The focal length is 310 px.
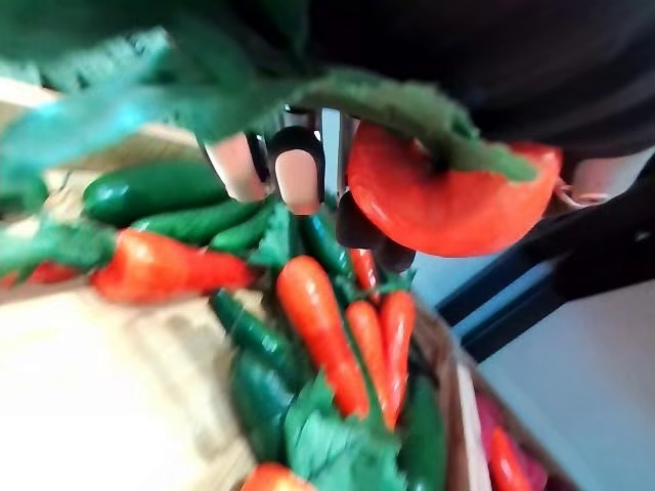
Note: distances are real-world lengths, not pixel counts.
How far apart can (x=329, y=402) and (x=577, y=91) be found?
18.7cm

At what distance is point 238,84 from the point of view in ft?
0.24

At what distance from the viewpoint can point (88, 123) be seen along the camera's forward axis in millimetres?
83

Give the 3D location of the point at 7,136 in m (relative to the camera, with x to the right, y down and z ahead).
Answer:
(-0.089, -0.032, 0.083)

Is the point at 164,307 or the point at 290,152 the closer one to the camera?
the point at 290,152

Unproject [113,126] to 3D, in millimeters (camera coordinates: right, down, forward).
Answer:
(-60, -35, 84)

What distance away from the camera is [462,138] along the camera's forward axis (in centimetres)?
6.8

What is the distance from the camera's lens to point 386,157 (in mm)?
85

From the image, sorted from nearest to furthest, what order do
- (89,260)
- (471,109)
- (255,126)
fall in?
(471,109) → (255,126) → (89,260)

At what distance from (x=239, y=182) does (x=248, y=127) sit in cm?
2.6

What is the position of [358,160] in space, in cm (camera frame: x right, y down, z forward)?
(0.6, -2.7, 8.8)

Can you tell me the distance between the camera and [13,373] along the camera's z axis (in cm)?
12.4

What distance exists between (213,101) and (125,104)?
0.078 ft

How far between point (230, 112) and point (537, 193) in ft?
0.25

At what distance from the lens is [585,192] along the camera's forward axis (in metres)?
0.08

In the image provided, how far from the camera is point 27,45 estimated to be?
5.6 cm

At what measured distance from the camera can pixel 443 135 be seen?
0.225 feet

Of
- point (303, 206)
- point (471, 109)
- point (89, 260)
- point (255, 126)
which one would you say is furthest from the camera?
point (89, 260)

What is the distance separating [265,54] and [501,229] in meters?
0.07

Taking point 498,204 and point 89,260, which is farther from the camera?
point 89,260

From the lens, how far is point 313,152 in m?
0.10

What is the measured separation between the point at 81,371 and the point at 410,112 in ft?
0.57

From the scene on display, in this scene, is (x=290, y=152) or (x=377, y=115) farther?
(x=290, y=152)
